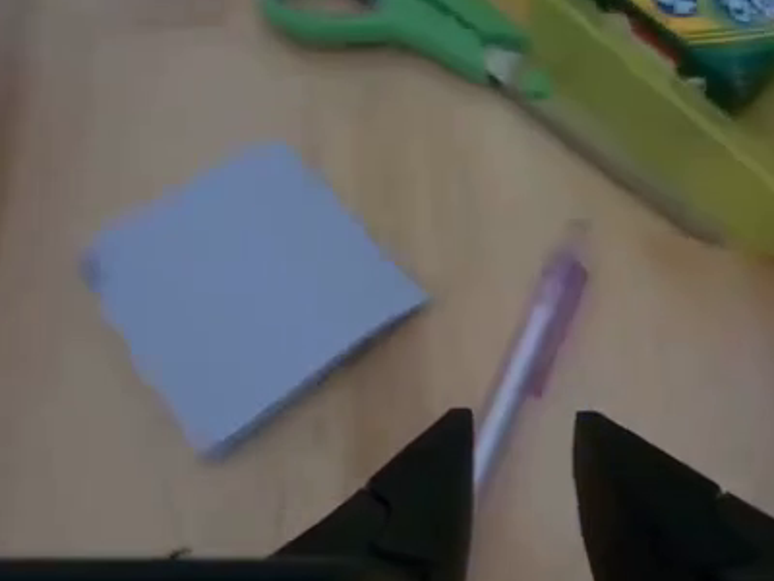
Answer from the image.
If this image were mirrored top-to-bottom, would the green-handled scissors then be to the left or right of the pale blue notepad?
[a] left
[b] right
b

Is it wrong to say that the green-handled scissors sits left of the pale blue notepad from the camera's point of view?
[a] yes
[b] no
a

